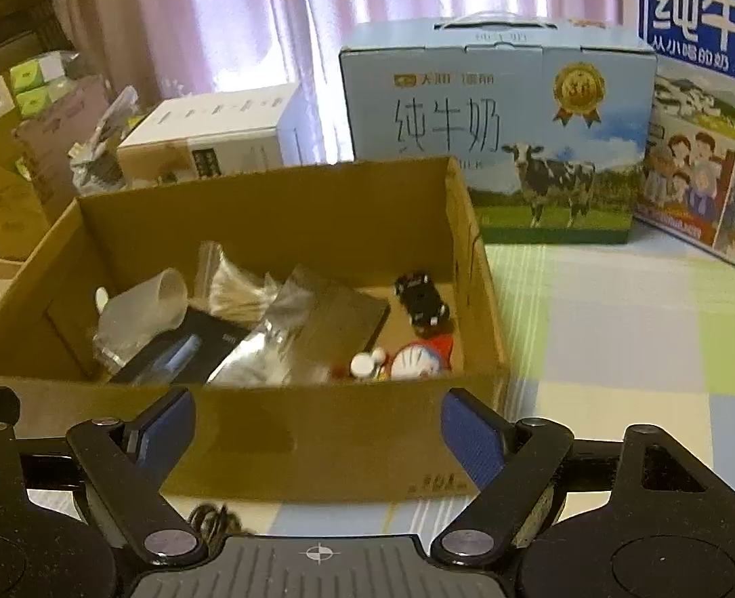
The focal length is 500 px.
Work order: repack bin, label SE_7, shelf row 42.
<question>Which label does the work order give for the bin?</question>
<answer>SE_7</answer>
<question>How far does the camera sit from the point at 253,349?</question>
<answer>roughly 33.2 cm</answer>
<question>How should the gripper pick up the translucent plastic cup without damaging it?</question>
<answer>Grip it gently by its sides, since thin plastic could be squashed.</answer>
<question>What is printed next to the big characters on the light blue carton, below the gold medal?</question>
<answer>A black-and-white cow</answer>
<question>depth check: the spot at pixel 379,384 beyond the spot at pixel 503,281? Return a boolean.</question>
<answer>false</answer>
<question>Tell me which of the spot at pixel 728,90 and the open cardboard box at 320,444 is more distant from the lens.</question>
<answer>the spot at pixel 728,90</answer>
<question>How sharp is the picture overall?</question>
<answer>It is somewhat soft and grainy, with little fine detail.</answer>
